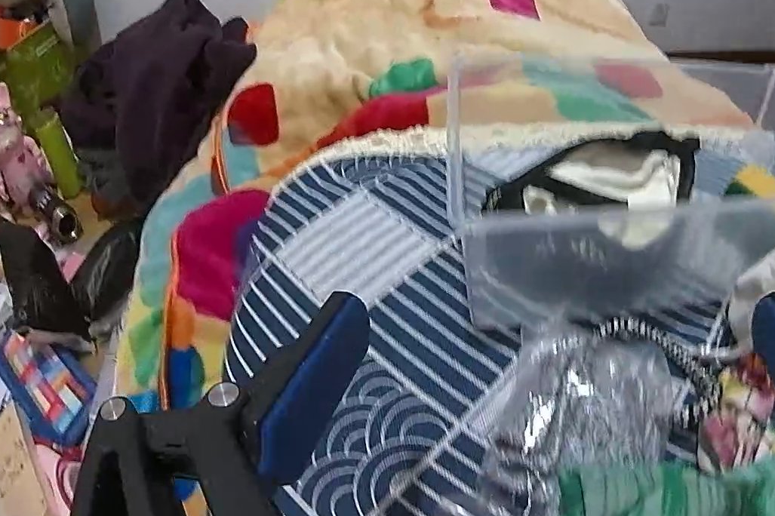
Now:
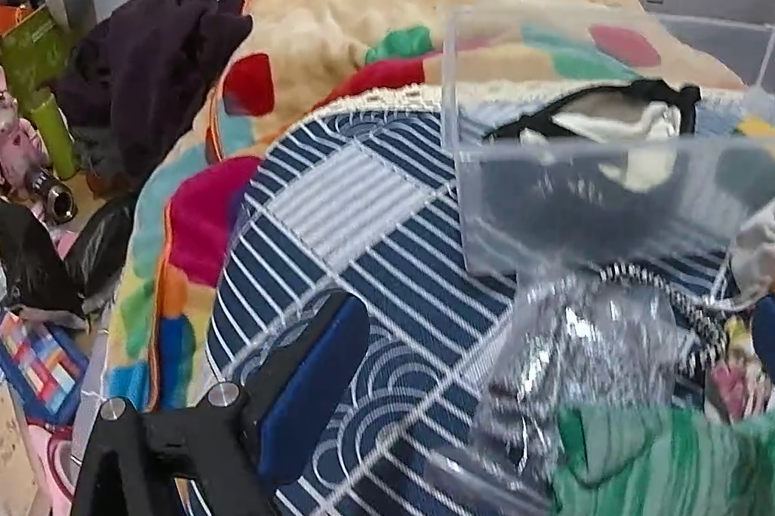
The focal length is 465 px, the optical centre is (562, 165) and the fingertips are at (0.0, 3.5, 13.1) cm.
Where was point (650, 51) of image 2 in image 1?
[652, 84]
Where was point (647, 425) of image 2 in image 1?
[640, 482]
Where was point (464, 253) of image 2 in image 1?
[470, 307]
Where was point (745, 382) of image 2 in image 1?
[736, 433]
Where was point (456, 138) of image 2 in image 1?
[460, 189]
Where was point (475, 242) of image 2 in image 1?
[481, 296]
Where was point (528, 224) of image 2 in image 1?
[532, 278]
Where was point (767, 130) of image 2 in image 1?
[765, 178]
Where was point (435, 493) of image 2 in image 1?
out of view
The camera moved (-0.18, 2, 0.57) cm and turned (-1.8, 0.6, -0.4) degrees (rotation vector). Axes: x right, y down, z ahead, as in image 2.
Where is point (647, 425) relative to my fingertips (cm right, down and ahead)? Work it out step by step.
Match in image 1: (640, 482)
Lens distortion: too large to triangulate
Depth ≈ 10.7 cm
Right of the camera ≈ 2.2 cm
Down from the camera ≈ 6.8 cm
Offset = (right, down, depth) − fingertips = (2.2, 6.8, 10.7) − (0.0, 3.5, 13.1) = (2.2, 3.3, -2.4) cm
Between the fingers? no
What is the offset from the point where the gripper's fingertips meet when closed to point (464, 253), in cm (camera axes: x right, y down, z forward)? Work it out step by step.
Match in image 1: (470, 307)
Lens distortion: too large to triangulate
Depth ≈ 19.4 cm
Right of the camera ≈ -4.2 cm
Down from the camera ≈ 3.8 cm
Offset = (right, down, depth) − fingertips = (-4.2, 3.8, 19.4) − (0.0, 3.5, 13.1) = (-4.2, 0.3, 6.3) cm
Between the fingers? no
